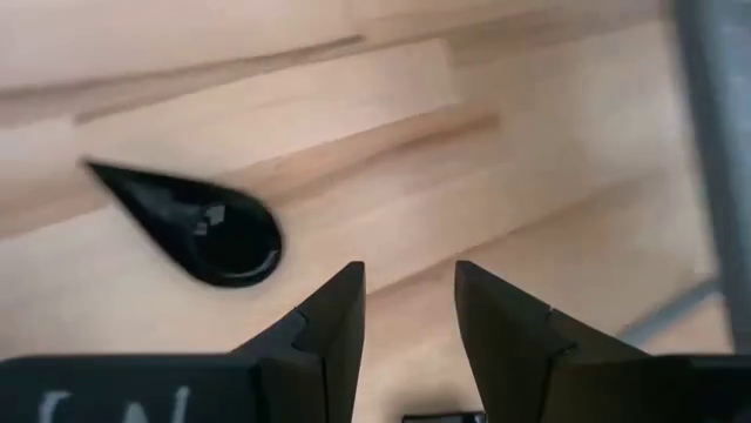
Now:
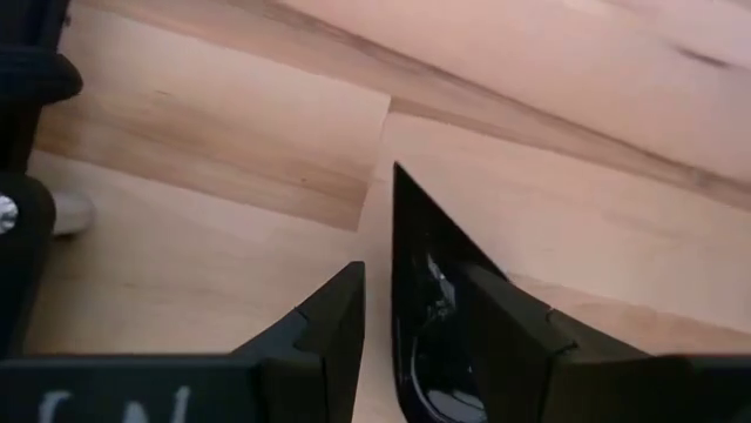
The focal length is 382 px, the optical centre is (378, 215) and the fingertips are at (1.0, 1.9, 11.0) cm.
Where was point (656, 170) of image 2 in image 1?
[267, 66]
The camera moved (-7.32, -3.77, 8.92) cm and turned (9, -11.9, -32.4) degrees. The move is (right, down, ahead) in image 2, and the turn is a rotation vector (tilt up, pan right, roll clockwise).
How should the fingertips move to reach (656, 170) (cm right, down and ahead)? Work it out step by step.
Match in image 1: (267, 66)
Lens distortion: small
Without the rotation = (267, 66) rotated by (-9, 11.9, 32.4) degrees = (422, 119)
Shift in x = 422 - 656 = -234 px
Pixels from centre = 422 - 378 = 44 px
Depth = (focal length × move right - pixels from centre × move ahead) / shift = (382 × (-7.32) - 44 × 8.92) / (-234) = (-2796.24 - 392.48) / (-234) = -3188.72 / (-234) = 13.6 cm
Right of the camera = (x - centre x) × depth / focal length = (656 - 378) × 13.6 / 382 = 9.9 cm
Down from the camera = (y - centre y) × depth / focal length = (170 - 215) × 13.6 / 382 = -1.6 cm
Offset = (right, down, depth) - fingertips = (9.9, -1.6, 13.6) - (1.0, 1.9, 11.0) = (8.9, -3.5, 2.6) cm
Between the fingers? no
